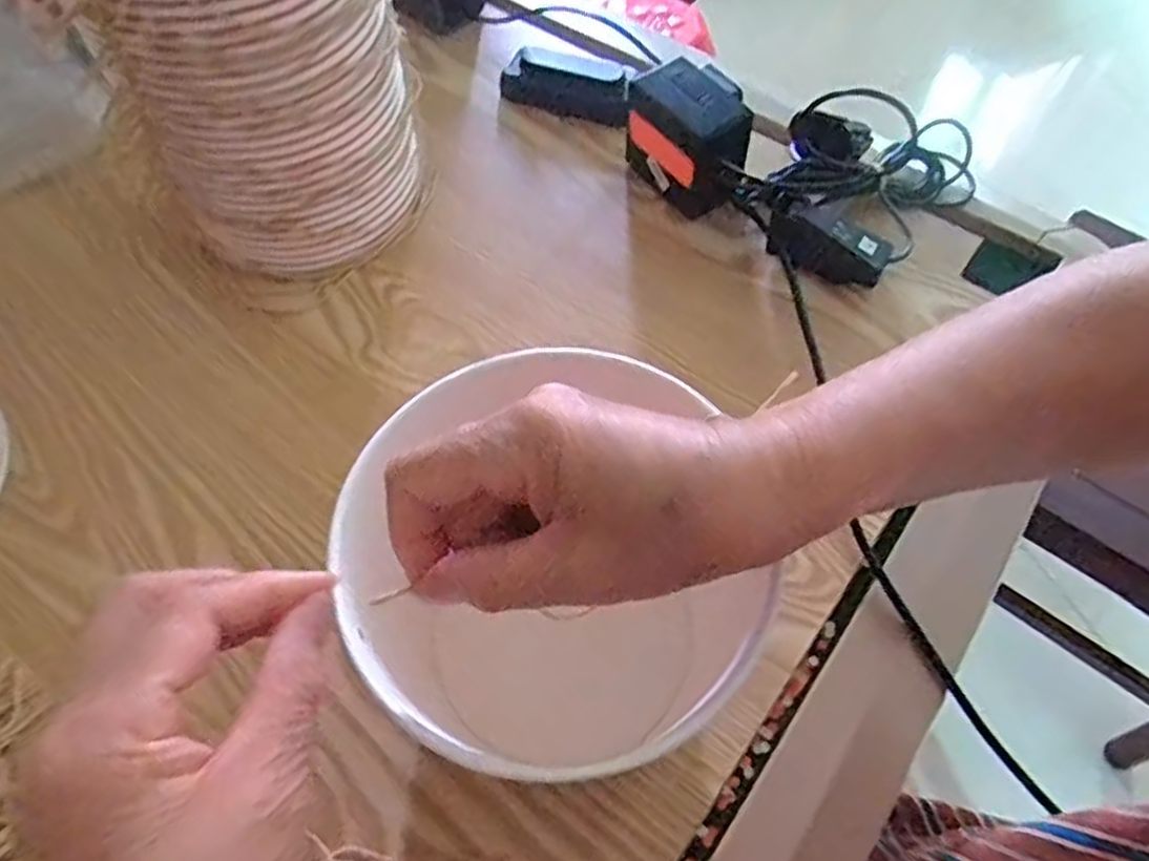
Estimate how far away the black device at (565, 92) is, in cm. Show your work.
Edges: (499, 77), (627, 102)
Physical span ~ 10.0 cm
Span in pixels = sqrt((627 - 499)**2 + (102 - 77)**2) = 130 px
Focal length ~ 770 px
Depth = focal length * physical span / span in pixels = 770 * 10.0 / 130 = 59.2 cm
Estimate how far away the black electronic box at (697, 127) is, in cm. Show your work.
Edges: (687, 59), (688, 219)
Physical span ~ 11.0 cm
Span in pixels = sqrt((688 - 687)**2 + (219 - 59)**2) = 160 px
Depth = focal length * physical span / span in pixels = 770 * 11.0 / 160 = 52.9 cm
